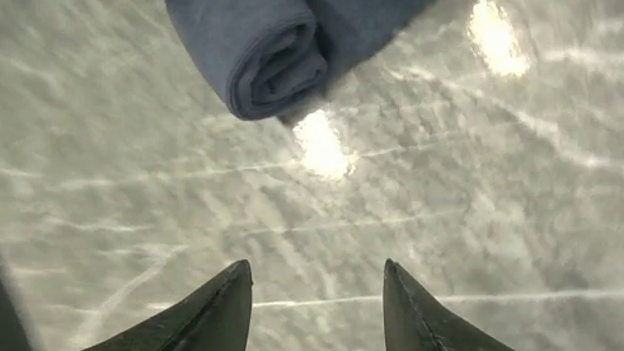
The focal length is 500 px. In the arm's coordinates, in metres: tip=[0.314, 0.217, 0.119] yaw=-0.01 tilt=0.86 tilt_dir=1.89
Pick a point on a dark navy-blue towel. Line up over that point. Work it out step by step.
Dark navy-blue towel: pixel (281, 1)
Where the gripper would land: (399, 233)
Gap right in the image ≈ -0.043 m
Gap up in the image ≈ 0.105 m
Image right, in the arm's axes = (cos(yaw), sin(yaw)) = (cos(-0.01), sin(-0.01)) = (1.000, -0.010)
Image up, in the arm's axes = (-sin(yaw), cos(yaw)) = (0.010, 1.000)
Move = gap right · image right + gap up · image up = -0.043 · (1.000, -0.010) + 0.105 · (0.010, 1.000) = (-0.042, 0.105) m
Target = tip + move = (0.314, 0.217) + (-0.042, 0.105) = (0.272, 0.322) m
Length of the move = √((-0.042)² + 0.105²) = 0.113 m
Lined up before the move (within 0.02 m)? 0.113 ≥ 0.02, so no
